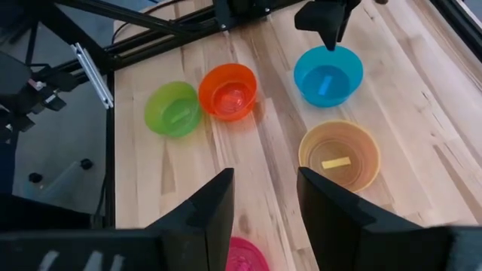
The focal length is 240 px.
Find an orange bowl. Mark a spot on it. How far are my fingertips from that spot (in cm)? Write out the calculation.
Where the fingertips would meet: at (268, 177), depth ≈ 10.9 cm
Orange bowl: at (228, 83), depth ≈ 52.3 cm
Ahead = object depth − fingertip depth = 52.3 − 10.9 = 41.4 cm
Right of the fingertips ≈ -4.6 cm
Down from the fingertips ≈ -13.0 cm
Distance = √(ahead² + right² + down²) = √(41.4² + (-4.6)² + (-13.0)²) = 43.6 cm
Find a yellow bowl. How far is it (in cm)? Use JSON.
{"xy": [339, 151], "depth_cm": 41.7}
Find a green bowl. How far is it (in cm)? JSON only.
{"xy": [173, 114], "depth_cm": 52.9}
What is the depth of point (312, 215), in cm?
8.7
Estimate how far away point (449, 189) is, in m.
0.363
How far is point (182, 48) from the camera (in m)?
0.595
